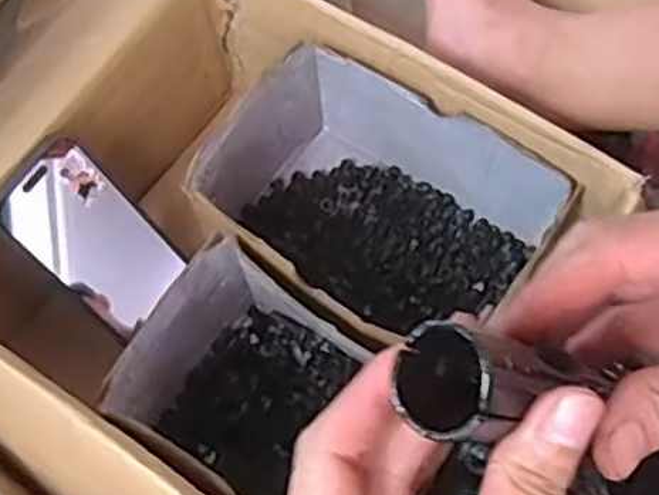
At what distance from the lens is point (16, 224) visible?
51.2 centimetres

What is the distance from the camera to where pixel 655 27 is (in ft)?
1.738

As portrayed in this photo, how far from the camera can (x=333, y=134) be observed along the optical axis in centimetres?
66.3

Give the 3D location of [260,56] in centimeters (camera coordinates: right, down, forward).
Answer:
(-5.2, -14.3, 65.4)

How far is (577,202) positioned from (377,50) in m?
0.161

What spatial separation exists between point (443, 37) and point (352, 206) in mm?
134

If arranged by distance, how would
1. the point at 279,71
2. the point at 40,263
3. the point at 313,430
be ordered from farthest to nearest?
the point at 279,71 → the point at 40,263 → the point at 313,430

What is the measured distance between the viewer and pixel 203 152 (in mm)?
549

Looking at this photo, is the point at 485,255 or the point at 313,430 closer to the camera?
the point at 313,430

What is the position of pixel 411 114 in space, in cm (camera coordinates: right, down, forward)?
(5.4, -8.7, 57.4)

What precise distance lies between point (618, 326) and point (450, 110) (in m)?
0.264

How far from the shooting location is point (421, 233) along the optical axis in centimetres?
61.5

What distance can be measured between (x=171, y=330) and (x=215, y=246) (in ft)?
0.186

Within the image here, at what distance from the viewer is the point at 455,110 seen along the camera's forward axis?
55.5cm

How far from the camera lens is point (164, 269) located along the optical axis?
23.43 inches

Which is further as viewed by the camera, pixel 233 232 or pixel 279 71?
pixel 279 71

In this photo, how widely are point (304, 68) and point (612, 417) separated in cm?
39.3

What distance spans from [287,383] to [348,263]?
0.093 metres

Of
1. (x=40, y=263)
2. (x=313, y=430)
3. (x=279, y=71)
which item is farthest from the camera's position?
(x=279, y=71)

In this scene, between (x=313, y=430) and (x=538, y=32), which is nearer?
(x=313, y=430)

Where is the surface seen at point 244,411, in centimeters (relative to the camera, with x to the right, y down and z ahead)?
(-5.4, 10.4, 55.9)

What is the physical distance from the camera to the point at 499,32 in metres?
0.582

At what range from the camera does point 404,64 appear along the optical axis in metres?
0.559
